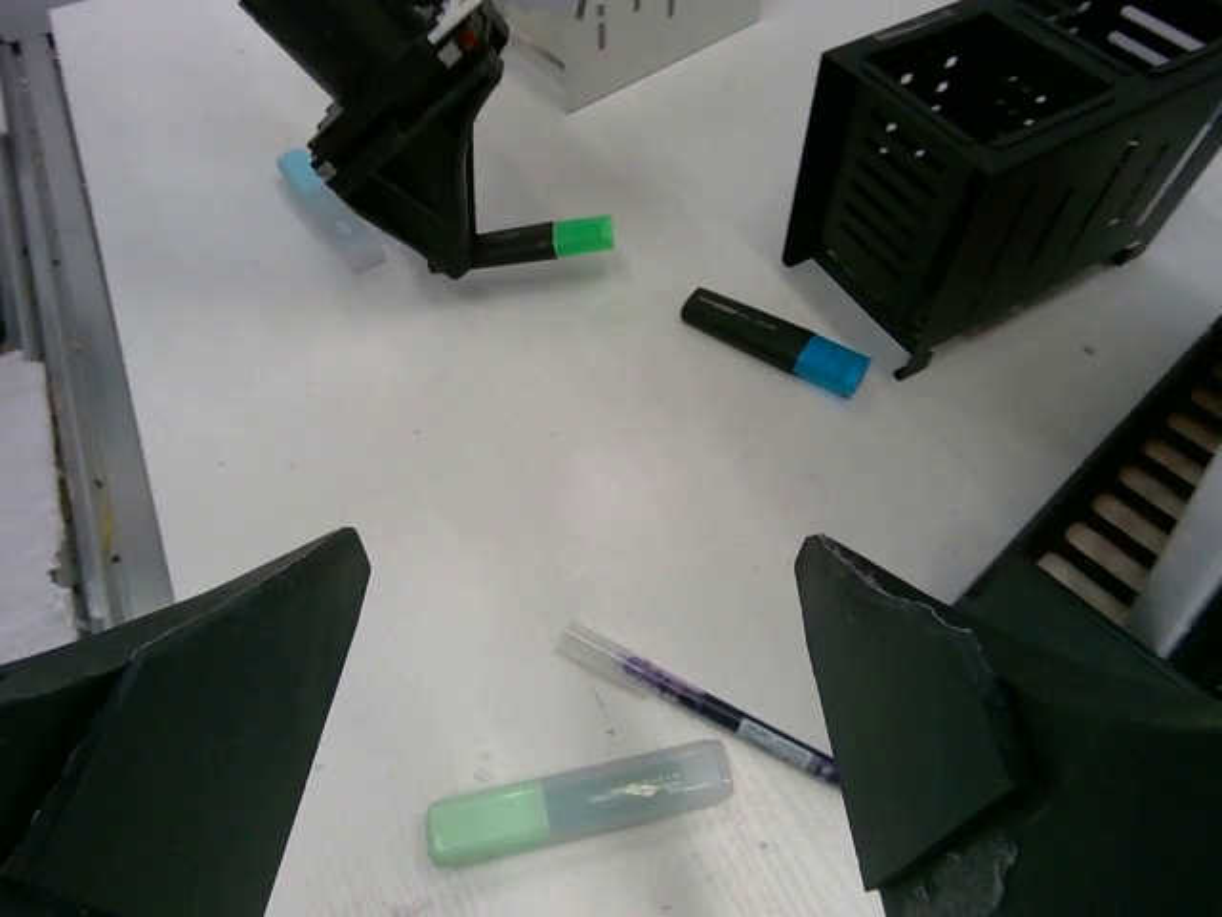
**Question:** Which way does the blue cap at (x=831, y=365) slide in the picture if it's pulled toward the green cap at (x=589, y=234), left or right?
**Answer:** left

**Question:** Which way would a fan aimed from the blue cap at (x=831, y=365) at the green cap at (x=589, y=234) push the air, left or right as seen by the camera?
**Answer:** left

